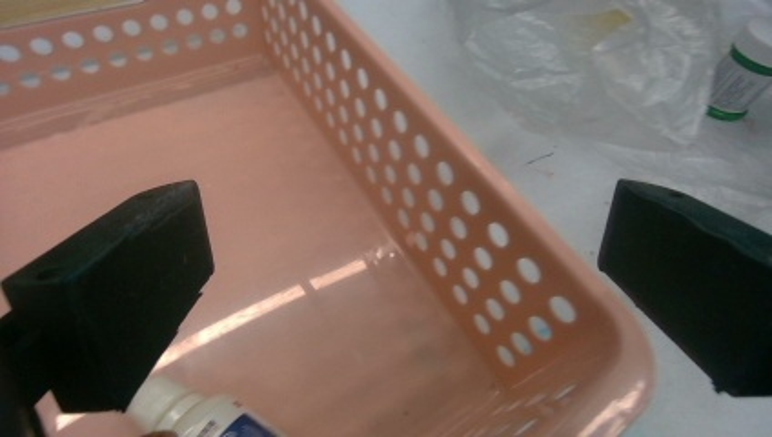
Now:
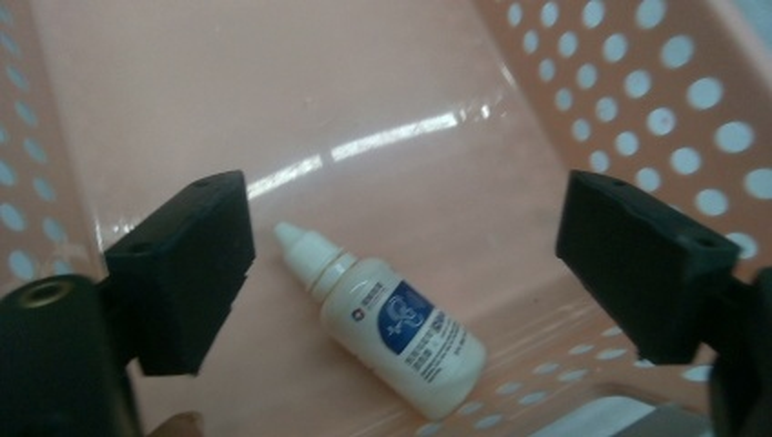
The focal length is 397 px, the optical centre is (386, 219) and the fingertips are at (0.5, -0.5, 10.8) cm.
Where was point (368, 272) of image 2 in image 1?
[205, 411]
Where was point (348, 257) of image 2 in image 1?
[193, 398]
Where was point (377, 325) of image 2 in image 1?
out of view
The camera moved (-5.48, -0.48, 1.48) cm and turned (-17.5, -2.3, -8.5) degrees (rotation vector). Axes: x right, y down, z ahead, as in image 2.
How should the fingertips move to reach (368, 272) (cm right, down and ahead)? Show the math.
In image 1: (205, 411)
Lens distortion: small
Corrected for the turn = (205, 411) rotated by (17.5, 2.3, 8.5) degrees = (222, 251)
Parallax in x = 222 − 368 = -146 px
Pixels from centre = 222 − 386 = -164 px
Depth = (focal length × move right − pixels from centre × move ahead) / parallax = (397 × (-5.48) − (-164) × 1.48) / (-146) = (-2175.56 − (-242.72)) / (-146) = -1932.84 / (-146) = 13.2 cm
Right of the camera = (x − centre x) × depth / focal length = (368 − 386) × 13.2 / 397 = -0.6 cm
Down from the camera = (y − centre y) × depth / focal length = (272 − 219) × 13.2 / 397 = 1.8 cm
From the fingertips = (right, down, depth) − fingertips = (-0.6, 1.8, 13.2) − (0.5, -0.5, 10.8) = (-1.1, 2.3, 2.4) cm
Between the fingers? no
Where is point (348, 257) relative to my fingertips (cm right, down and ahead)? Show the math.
In image 1: (193, 398)
Lens distortion: small
Corrected for the turn = (193, 398) rotated by (17.5, 2.3, 8.5) degrees = (212, 239)
Parallax in x = 212 − 348 = -136 px
Pixels from centre = 212 − 386 = -174 px
Depth = (focal length × move right − pixels from centre × move ahead) / parallax = (397 × (-5.48) − (-174) × 1.48) / (-136) = (-2175.56 − (-257.52)) / (-136) = -1918.04 / (-136) = 14.1 cm
Right of the camera = (x − centre x) × depth / focal length = (348 − 386) × 14.1 / 397 = -1.3 cm
Down from the camera = (y − centre y) × depth / focal length = (257 − 219) × 14.1 / 397 = 1.3 cm
From the fingertips = (right, down, depth) − fingertips = (-1.3, 1.3, 14.1) − (0.5, -0.5, 10.8) = (-1.8, 1.8, 3.3) cm
Between the fingers? no
